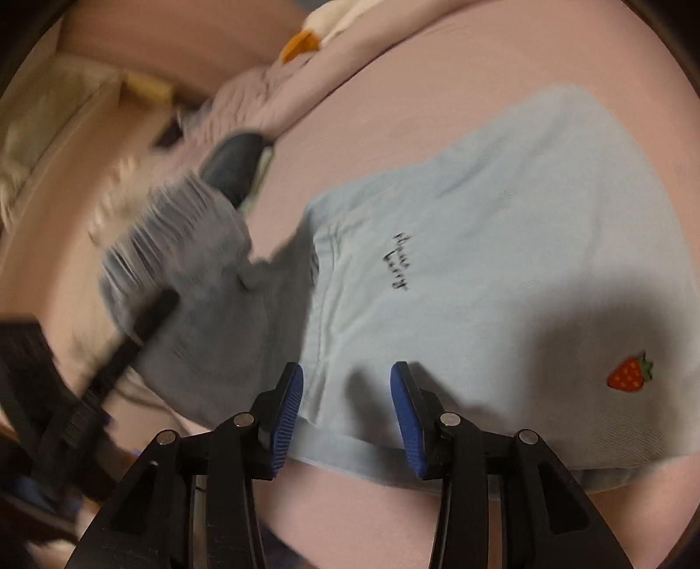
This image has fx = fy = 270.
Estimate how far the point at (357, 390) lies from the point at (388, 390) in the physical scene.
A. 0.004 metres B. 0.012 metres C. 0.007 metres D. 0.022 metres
D. 0.022 metres
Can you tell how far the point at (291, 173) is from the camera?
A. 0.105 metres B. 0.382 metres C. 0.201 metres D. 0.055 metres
B. 0.382 metres
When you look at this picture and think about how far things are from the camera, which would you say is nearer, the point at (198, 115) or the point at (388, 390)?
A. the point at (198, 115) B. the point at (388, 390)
B. the point at (388, 390)
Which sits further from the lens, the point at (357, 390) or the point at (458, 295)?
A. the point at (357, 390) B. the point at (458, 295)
A. the point at (357, 390)
